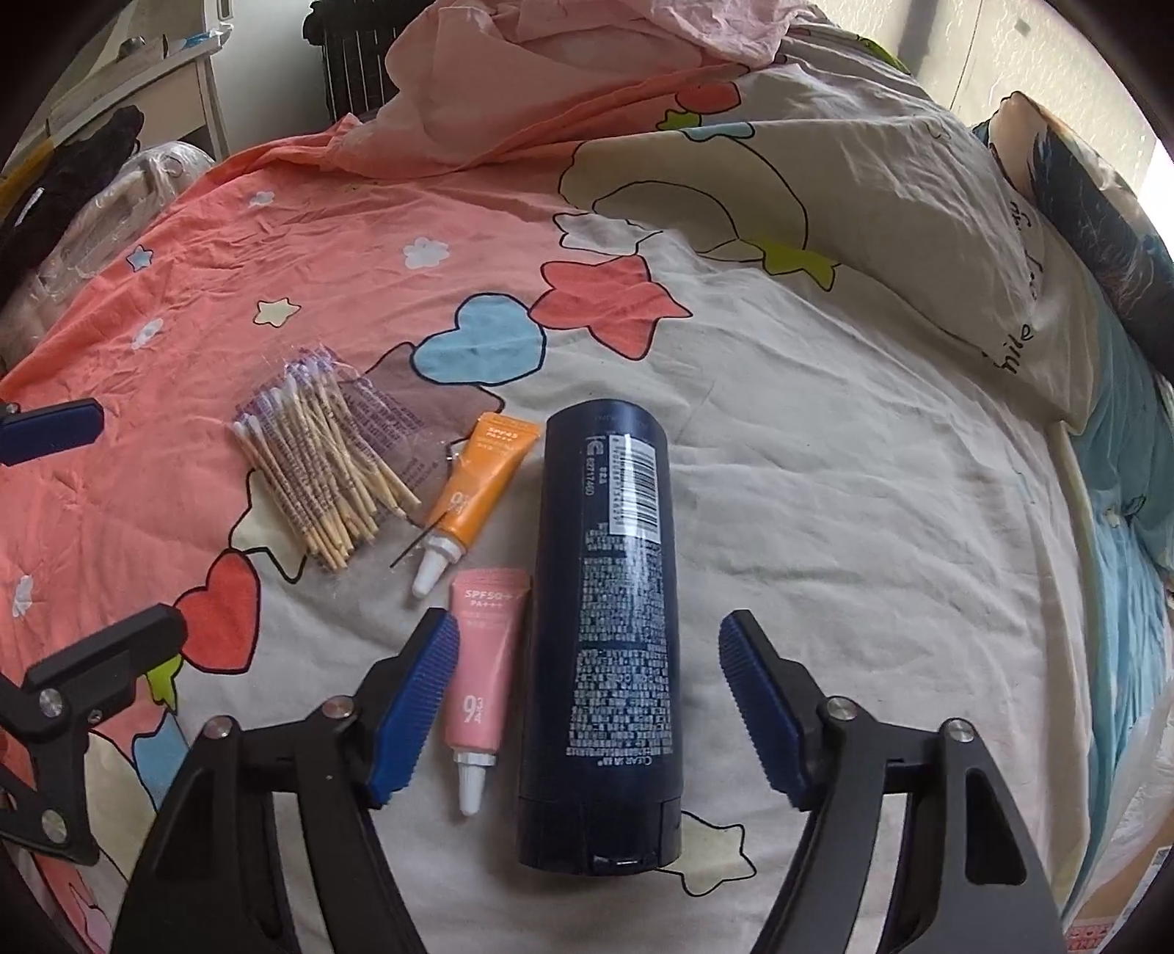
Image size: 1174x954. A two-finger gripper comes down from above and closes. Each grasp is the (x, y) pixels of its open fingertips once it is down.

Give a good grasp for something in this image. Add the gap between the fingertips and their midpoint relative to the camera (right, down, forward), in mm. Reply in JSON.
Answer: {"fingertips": [[492, 621], [704, 627]], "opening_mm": 62, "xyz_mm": [4, 35, 125]}

